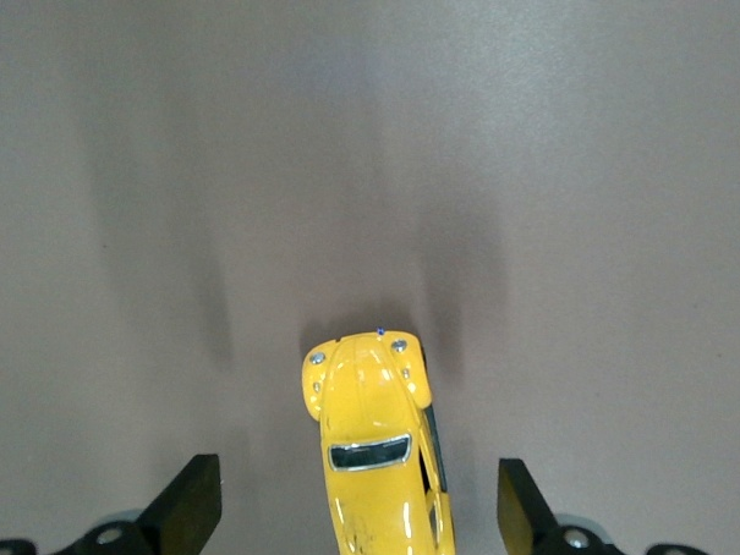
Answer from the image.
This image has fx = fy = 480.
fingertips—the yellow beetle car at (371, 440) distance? 0.9 centimetres
